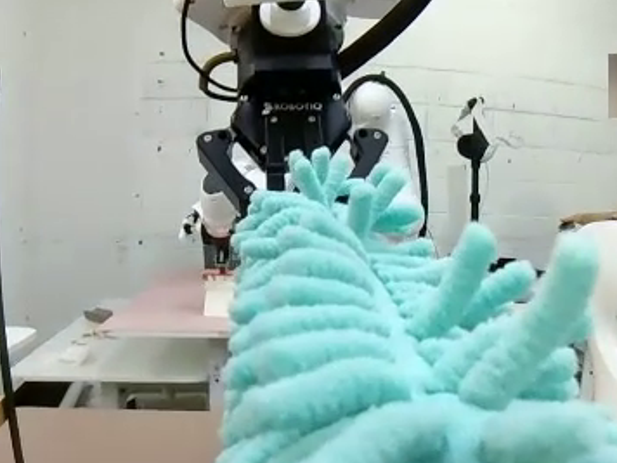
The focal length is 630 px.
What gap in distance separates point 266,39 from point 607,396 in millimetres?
500

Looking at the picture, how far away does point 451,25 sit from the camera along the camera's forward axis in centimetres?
341.7

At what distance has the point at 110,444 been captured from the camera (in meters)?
0.641

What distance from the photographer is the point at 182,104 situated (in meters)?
3.299

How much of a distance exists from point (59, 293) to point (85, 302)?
15.7 centimetres

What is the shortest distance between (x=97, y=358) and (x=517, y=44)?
2.869 metres

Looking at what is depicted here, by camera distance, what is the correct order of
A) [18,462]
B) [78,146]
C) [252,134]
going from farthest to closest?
[78,146]
[252,134]
[18,462]

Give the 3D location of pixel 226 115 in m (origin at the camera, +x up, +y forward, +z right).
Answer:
(0.630, 3.328, -0.438)

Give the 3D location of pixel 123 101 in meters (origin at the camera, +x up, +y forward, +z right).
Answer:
(0.719, 3.258, -0.987)

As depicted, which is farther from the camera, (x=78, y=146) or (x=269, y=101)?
(x=78, y=146)

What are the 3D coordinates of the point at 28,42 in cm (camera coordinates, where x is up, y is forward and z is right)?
(108.5, 315.5, -153.1)

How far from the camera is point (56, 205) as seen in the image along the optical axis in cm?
324.4

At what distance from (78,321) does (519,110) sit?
2630 millimetres

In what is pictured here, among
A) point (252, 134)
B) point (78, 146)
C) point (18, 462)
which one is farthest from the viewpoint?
point (78, 146)

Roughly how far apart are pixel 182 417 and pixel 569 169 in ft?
10.899

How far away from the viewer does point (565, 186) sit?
3.521m

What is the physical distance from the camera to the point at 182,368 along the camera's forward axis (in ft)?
6.198

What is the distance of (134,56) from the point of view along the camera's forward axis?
3248 mm

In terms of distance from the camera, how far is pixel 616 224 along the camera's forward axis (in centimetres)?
63.2

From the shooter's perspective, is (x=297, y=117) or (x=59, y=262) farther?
(x=59, y=262)

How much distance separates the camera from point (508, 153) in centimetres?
348.3

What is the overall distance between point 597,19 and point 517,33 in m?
0.584
